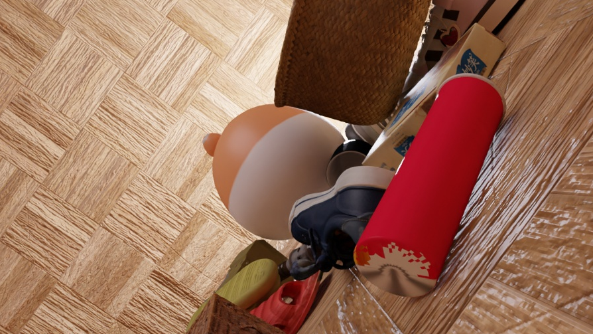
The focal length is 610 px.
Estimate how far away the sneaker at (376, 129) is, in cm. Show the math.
Edges: (346, 140), (414, 84)
Real size parallel to the image plane: about 17.5 cm
Size in pixels = sqrt((414 - 346)^2 + (140 - 84)^2) = 88 px
Depth = focal length * real size / size in pixels = 610 * 17.5 / 88 = 121.3 cm
